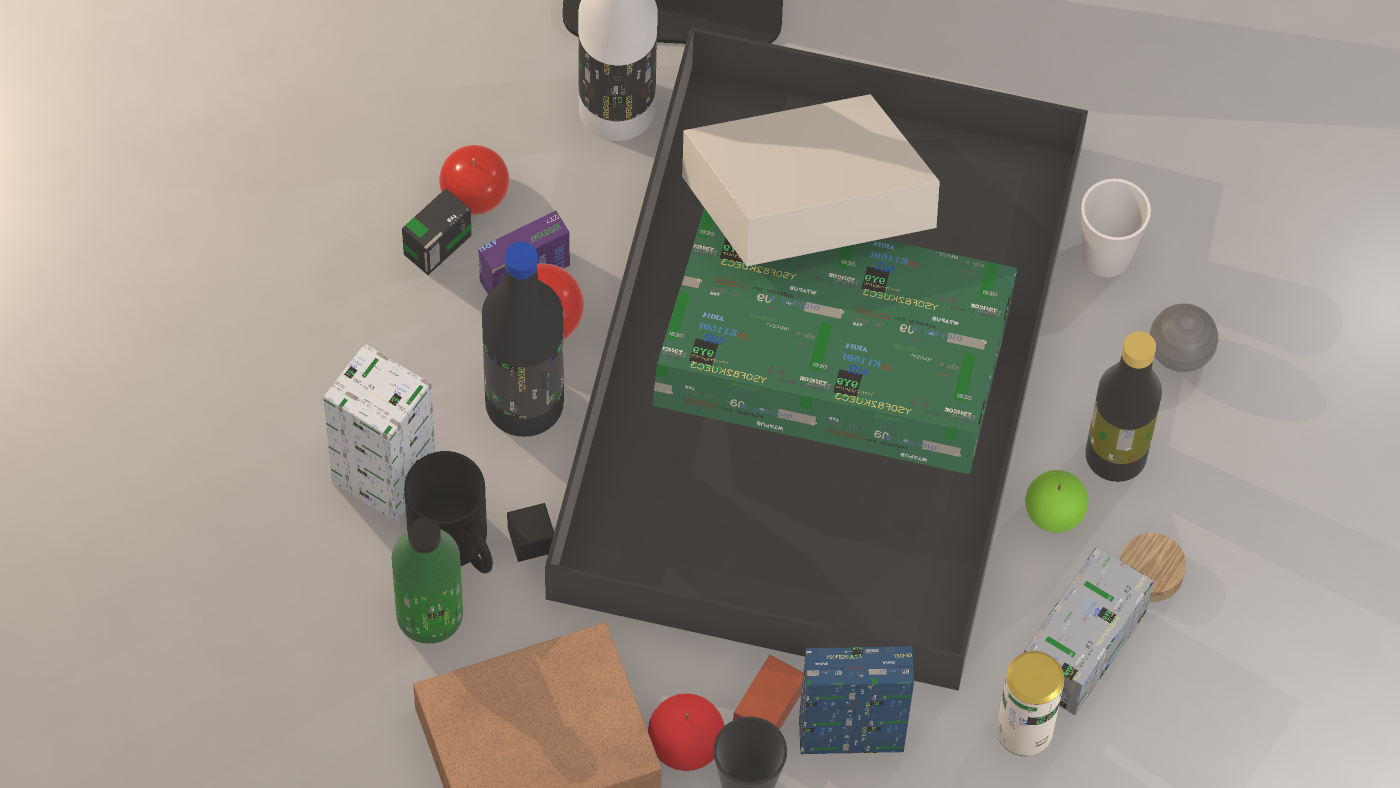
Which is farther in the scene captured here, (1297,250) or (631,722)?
(1297,250)

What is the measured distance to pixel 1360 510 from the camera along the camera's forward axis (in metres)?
4.875

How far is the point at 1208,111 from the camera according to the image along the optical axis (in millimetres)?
5065

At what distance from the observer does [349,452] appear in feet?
15.654

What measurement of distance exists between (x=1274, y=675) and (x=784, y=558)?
47.6 centimetres

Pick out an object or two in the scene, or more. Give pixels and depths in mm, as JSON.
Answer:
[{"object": "ball", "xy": [1184, 337], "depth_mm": 4882}, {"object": "bottle", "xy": [1125, 412], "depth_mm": 4754}]

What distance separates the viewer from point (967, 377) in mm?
4814

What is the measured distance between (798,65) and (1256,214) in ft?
1.558

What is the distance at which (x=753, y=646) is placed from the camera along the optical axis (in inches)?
188.93

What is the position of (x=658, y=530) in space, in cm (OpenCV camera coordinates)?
(-4.0, 13.0, 484.7)

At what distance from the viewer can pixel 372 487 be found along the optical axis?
481.0 cm

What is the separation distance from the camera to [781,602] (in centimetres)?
481.6

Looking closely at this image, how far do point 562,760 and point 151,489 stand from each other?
0.500 m

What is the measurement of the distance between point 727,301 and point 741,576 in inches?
10.36

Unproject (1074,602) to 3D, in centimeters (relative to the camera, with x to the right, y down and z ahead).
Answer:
(34.9, 19.5, 474.4)

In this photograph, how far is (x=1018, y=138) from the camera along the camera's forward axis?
5.044 meters
